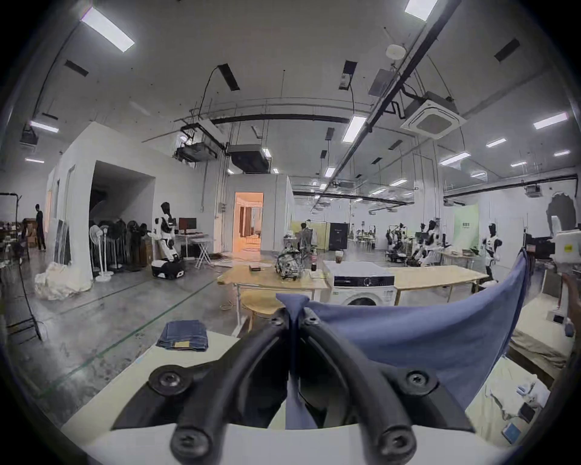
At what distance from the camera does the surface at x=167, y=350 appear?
It's roughly 0.58 m from the lens.
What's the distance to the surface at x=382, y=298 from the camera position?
About 1.33 m.
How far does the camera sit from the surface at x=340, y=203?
The camera is 7.94 m from the surface at x=340, y=203.
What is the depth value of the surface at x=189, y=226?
Maybe 4.80 m.
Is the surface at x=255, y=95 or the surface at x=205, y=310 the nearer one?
It looks like the surface at x=205, y=310 is nearer.
